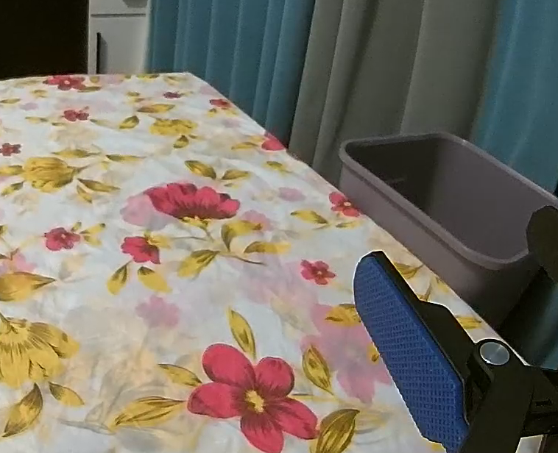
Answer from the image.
more remote of the flowered tablecloth near column 62, row 229 and pixel column 69, row 299: the flowered tablecloth near column 62, row 229
the dark desk near column 3, row 16 to the flowered tablecloth near column 62, row 229 straight line: 143.5 cm
pixel column 43, row 48 depth from viewpoint: 136.1 cm
closest to lens, pixel column 342, row 139 or the dark desk near column 3, row 16: pixel column 342, row 139
camera depth of pixel column 326, row 409: 25.8 cm
pixel column 87, row 334 z-depth: 26.4 cm
pixel column 20, row 259 distance to camera: 29.8 cm
distance between pixel column 20, row 259 and pixel column 69, row 299: 5.8 cm
